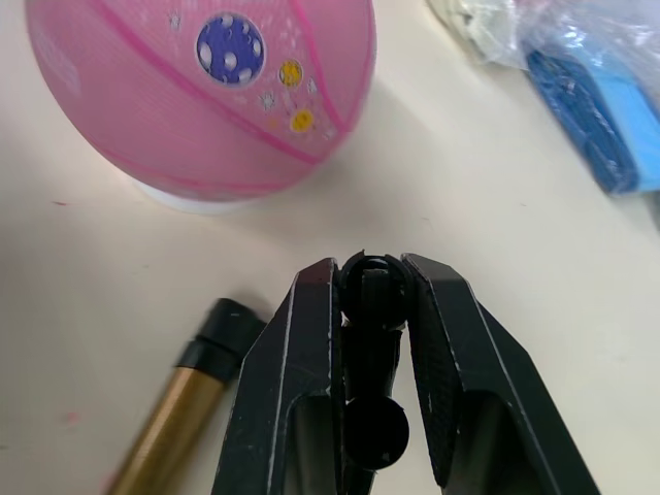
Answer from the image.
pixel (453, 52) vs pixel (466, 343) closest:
pixel (466, 343)
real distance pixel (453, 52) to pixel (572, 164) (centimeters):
18.9
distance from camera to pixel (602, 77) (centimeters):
43.9
